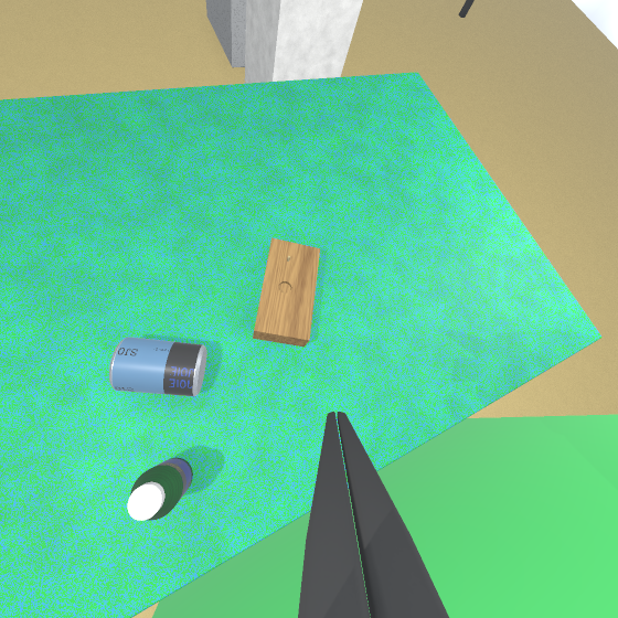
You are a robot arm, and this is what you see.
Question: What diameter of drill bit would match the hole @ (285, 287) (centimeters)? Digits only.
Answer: 2.2

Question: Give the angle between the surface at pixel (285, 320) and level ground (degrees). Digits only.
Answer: 0

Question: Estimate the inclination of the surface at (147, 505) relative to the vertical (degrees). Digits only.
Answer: 90

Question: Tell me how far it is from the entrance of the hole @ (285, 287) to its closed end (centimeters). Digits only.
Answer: 0.7

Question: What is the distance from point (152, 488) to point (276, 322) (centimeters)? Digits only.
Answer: 26.3

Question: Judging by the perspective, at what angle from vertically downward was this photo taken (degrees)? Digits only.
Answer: 24

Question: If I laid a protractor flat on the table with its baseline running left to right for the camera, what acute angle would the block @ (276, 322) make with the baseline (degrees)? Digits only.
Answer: 83

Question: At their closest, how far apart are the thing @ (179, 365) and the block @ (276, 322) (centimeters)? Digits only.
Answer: 7.4

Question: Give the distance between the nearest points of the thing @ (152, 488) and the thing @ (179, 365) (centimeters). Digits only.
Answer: 8.2

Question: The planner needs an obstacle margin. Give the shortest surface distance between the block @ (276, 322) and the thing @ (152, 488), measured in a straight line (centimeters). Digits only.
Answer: 20.1

